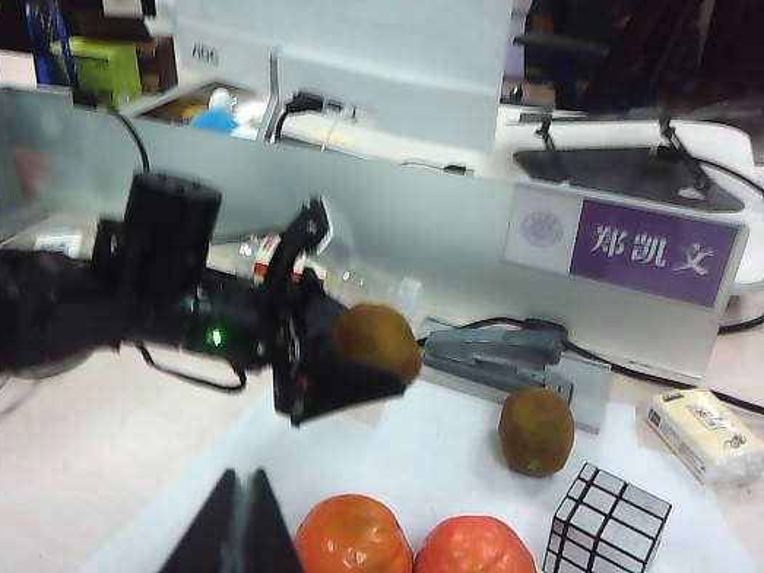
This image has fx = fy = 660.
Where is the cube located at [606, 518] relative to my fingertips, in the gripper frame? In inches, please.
right 7.8 inches, down 12.1 inches, forward 8.2 inches
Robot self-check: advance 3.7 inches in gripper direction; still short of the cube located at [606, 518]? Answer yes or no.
yes
